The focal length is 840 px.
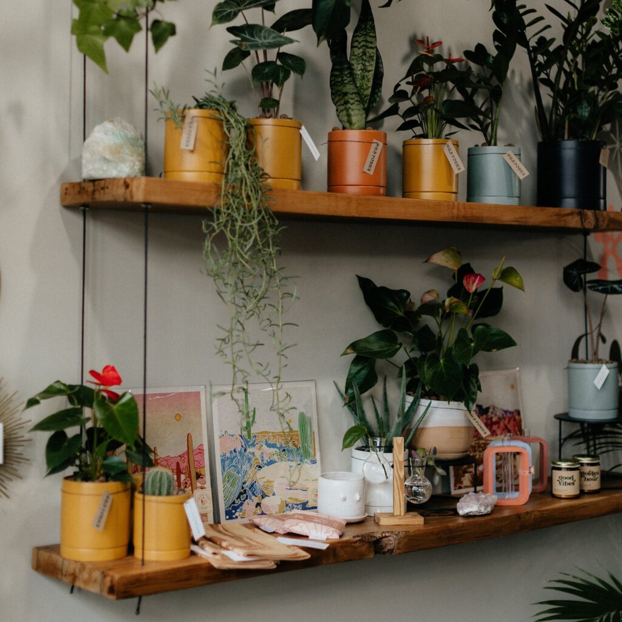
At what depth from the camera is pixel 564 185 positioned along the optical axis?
227cm

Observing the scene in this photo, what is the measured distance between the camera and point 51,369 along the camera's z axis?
5.53ft

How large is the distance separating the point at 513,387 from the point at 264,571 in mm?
1088

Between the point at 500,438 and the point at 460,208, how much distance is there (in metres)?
0.72

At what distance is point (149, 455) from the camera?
1.69 meters

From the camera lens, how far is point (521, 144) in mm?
2484

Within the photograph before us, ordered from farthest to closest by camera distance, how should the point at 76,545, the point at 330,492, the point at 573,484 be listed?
the point at 573,484 > the point at 330,492 > the point at 76,545

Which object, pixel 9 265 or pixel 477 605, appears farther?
pixel 477 605

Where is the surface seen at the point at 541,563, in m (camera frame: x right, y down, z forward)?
(0.69, 0.76, 2.52)

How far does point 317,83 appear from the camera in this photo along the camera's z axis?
205cm

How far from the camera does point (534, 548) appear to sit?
250 cm

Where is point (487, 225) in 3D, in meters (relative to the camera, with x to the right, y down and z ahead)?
(0.46, -0.22, 2.17)

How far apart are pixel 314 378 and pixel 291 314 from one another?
172 mm

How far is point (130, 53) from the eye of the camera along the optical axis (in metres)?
1.77

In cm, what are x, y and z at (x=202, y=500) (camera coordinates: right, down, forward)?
(-24, 41, 183)

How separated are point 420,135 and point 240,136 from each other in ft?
2.18

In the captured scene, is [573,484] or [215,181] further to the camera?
[573,484]

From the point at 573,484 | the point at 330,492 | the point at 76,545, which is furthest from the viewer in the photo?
the point at 573,484

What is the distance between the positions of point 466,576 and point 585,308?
0.92 m

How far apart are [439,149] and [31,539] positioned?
1.26 meters

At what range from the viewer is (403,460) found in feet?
6.39

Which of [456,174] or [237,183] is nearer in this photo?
[237,183]

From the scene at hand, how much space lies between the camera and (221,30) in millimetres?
1906
